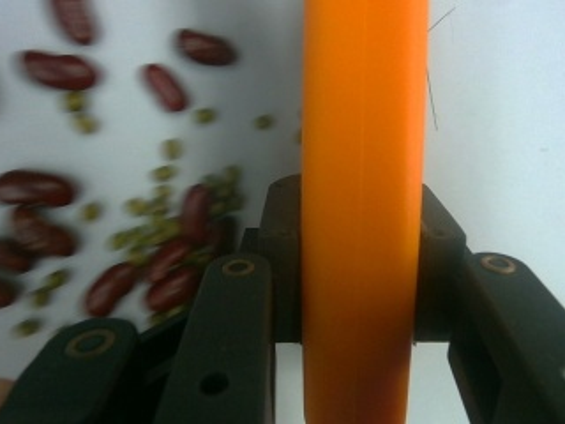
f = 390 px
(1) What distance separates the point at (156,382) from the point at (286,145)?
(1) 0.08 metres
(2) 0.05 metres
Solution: 1
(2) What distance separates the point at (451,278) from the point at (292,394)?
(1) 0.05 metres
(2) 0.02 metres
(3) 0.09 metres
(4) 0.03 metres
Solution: 3
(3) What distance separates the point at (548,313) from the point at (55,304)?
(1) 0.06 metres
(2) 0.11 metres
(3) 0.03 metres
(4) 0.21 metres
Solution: 2
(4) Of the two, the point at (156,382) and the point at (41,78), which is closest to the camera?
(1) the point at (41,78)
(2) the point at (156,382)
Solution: 2
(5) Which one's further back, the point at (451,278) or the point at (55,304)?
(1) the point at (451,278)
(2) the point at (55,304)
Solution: 2
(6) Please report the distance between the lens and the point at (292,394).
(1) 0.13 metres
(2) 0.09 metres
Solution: 1
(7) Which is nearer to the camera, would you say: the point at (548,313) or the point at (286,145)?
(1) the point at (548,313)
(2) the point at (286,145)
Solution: 1
